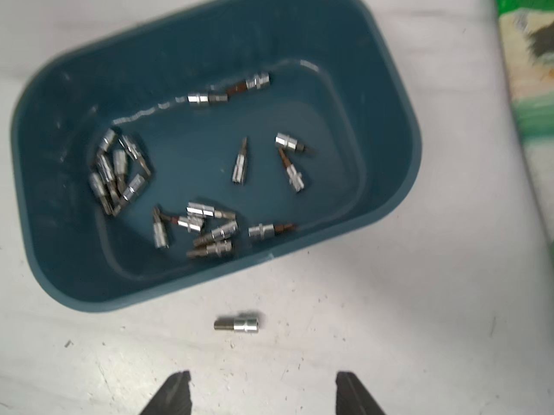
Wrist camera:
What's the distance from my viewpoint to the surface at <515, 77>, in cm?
24.8

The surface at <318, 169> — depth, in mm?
244

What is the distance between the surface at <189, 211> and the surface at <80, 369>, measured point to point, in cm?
14.1

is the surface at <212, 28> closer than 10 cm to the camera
nope

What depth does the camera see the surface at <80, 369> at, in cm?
21.1

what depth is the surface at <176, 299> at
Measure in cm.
22.4

